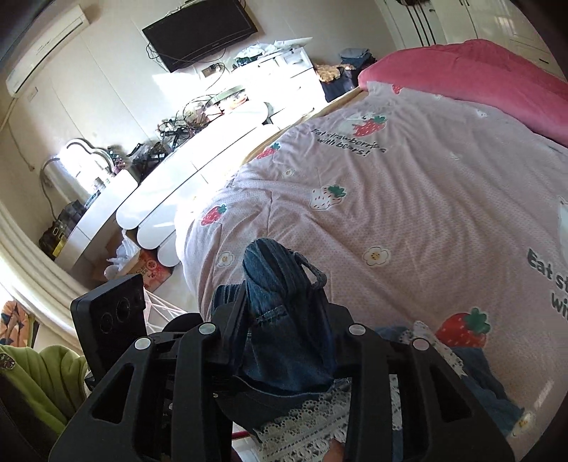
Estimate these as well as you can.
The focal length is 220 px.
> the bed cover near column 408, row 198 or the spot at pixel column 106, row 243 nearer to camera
I'd say the bed cover near column 408, row 198.
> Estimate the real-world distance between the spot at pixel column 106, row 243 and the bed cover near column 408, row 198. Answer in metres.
Best guess: 1.936 m.
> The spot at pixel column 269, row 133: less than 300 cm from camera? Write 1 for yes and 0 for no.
1
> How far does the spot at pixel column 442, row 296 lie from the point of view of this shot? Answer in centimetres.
Depth: 18.4 cm.
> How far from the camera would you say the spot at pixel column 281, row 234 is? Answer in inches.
The spot at pixel column 281, row 234 sits about 14.3 in away.
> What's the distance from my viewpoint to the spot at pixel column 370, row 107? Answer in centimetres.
The depth is 55.6 cm.
